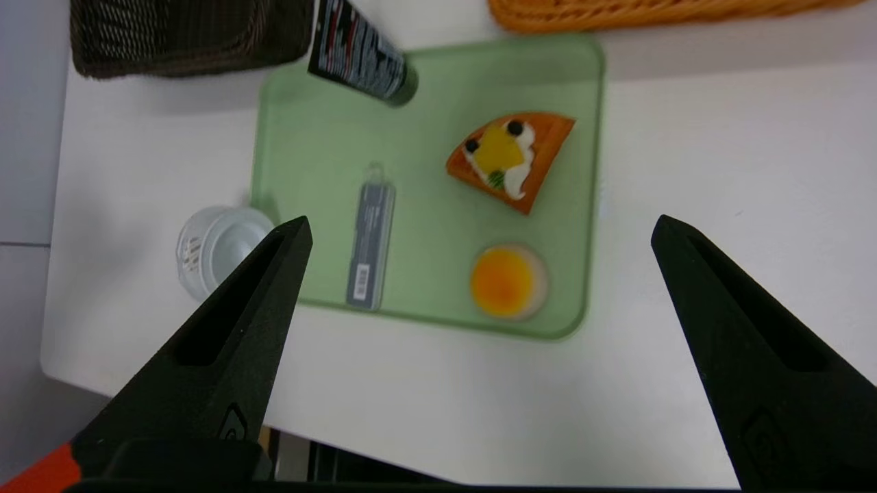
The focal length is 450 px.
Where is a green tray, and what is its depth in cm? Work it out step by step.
Pixel: (330, 131)
Edge pixels: (414, 319), (433, 49)
Span in the image = sqrt((433 - 414)**2 + (319 - 49)**2) = 271 px
Real span ~ 26.8 cm
Depth = focal length * real span / span in the image = 450 * 26.8 / 271 = 44.5 cm
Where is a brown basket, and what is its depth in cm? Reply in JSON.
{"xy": [172, 38], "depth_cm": 58.8}
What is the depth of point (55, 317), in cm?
67.3
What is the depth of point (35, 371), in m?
0.68
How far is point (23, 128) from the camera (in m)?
0.65
